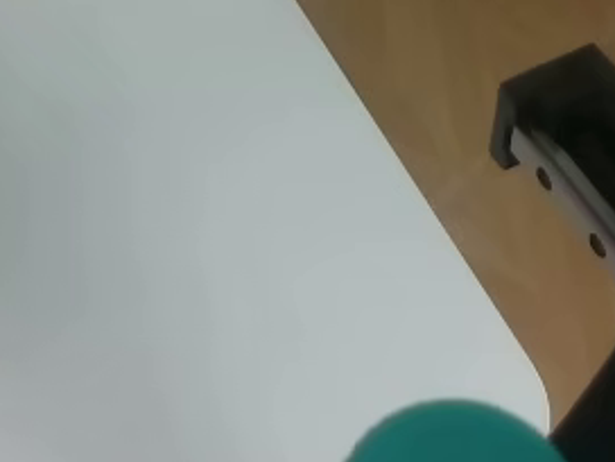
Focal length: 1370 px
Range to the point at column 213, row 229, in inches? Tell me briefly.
From the viewpoint of this photo, the point at column 213, row 229 is 18.1 inches away.
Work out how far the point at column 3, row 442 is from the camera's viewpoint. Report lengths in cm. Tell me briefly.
The camera is separated from the point at column 3, row 442 by 37.1 centimetres.
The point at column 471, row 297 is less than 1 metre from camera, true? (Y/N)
Y
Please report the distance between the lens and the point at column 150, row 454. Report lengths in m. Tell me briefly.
From the viewpoint of this photo, the point at column 150, row 454 is 0.403 metres away.
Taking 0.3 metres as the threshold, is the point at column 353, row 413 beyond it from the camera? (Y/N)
Y
